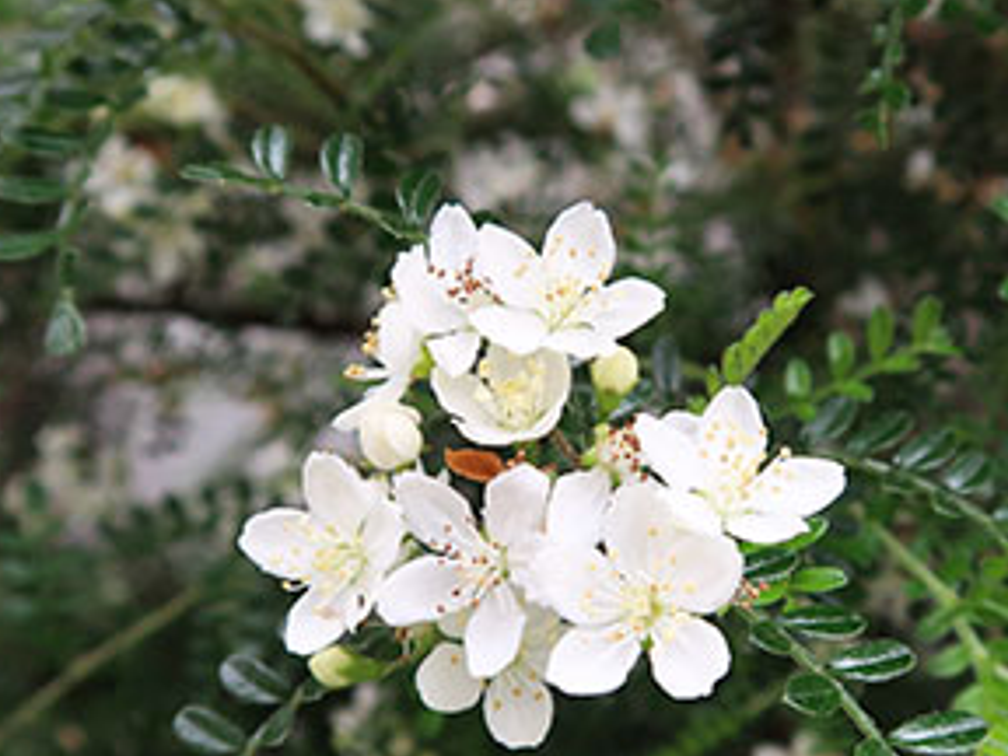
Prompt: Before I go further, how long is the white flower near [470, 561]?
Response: About 2.0 cm.

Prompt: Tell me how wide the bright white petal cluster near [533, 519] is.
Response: Close to 6.2 cm.

